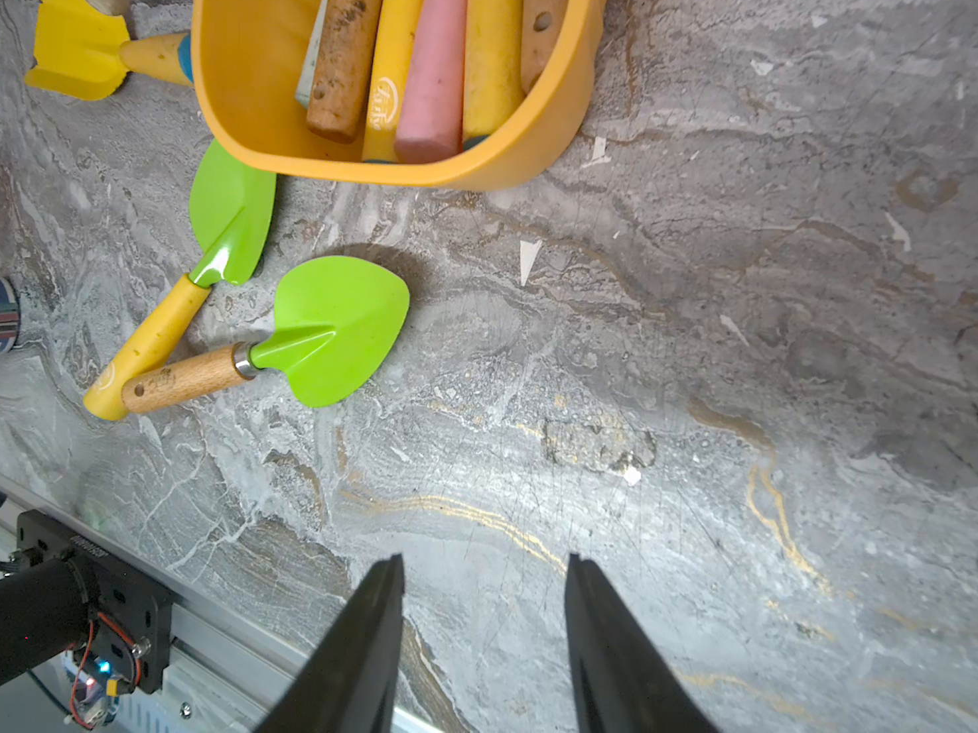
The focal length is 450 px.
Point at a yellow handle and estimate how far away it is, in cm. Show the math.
Location: (144, 353)
Endpoints: (97, 415), (195, 284)
Size in the image = √((195 − 97)² + (415 − 284)²) = 164 px
True size ≈ 9.6 cm
Depth = focal length × true size / size in the image = 450 × 9.6 / 164 = 26.3 cm
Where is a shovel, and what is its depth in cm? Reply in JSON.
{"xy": [338, 297], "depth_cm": 23.2}
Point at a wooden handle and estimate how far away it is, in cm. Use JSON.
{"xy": [201, 375], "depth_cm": 25.3}
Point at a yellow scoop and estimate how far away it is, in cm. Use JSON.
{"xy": [86, 52], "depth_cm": 30.9}
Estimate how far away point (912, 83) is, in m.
0.142
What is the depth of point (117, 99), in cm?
31.8
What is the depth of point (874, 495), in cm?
15.0
